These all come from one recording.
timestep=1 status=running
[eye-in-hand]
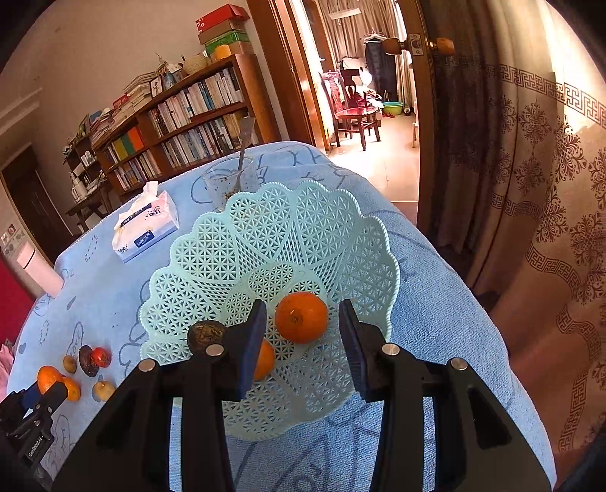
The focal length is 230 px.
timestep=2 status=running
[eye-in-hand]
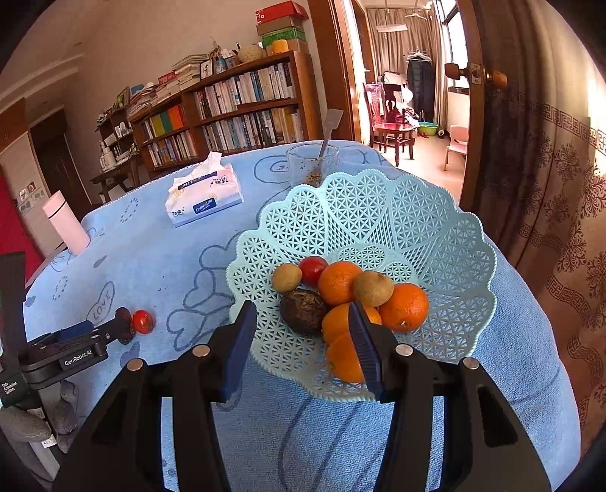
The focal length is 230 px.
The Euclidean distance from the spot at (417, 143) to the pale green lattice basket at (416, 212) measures 3.53 m.
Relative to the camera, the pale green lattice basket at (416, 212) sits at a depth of 0.21 m.
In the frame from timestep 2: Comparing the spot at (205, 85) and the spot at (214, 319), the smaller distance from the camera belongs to the spot at (214, 319).
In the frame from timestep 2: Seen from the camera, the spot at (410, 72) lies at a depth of 3.01 m.
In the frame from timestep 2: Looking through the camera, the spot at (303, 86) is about 0.95 m away.
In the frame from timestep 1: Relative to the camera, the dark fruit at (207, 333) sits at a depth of 0.17 m.
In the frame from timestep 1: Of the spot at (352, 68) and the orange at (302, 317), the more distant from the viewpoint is the spot at (352, 68).
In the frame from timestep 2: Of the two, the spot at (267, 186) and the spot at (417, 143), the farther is the spot at (417, 143).
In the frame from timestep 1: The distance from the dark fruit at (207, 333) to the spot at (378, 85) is 4.65 m.
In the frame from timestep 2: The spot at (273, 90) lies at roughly 1.05 m from the camera.
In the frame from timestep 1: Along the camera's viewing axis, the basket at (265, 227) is 0.24 m out.
